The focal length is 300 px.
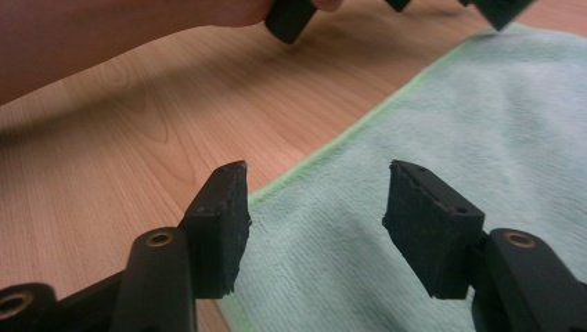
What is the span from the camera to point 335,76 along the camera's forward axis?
19.7cm

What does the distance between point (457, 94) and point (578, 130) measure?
5.8 cm

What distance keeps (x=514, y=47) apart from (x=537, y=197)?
11.6cm

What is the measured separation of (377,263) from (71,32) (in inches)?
7.50

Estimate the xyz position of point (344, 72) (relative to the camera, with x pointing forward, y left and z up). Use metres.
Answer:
(0.198, -0.034, 0.061)

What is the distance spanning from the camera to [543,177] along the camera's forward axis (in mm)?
135

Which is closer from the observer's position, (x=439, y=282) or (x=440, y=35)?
(x=439, y=282)

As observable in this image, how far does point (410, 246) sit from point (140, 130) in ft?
0.56

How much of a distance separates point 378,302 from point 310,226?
4.1 cm

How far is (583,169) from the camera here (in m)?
0.14

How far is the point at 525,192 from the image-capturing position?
0.433 feet

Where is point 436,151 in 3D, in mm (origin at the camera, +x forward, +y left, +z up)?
(151, -72, 7)

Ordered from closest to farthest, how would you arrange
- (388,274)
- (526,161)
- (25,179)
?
(388,274) → (526,161) → (25,179)

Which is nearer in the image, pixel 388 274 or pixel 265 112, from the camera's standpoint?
pixel 388 274

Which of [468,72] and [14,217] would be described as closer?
[14,217]

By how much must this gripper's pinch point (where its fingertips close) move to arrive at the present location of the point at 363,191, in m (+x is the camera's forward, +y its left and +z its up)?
(0.030, -0.024, -0.006)

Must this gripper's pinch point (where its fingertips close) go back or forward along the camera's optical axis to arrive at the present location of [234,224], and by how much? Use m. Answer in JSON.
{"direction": "back", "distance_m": 0.030}

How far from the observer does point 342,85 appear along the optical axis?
19.1 cm

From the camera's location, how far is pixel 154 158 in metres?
0.17

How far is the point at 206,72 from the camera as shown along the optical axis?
21.7cm

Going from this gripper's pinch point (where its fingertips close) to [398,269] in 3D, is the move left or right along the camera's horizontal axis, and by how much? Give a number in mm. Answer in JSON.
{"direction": "right", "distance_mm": 33}

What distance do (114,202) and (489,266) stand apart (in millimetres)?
164

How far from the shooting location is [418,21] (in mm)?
225

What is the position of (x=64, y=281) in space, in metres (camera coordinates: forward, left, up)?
(0.133, 0.102, -0.052)

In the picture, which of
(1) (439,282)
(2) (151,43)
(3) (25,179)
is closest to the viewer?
(1) (439,282)

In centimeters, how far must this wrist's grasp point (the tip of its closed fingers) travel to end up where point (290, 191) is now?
3.7

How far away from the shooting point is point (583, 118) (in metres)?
0.15
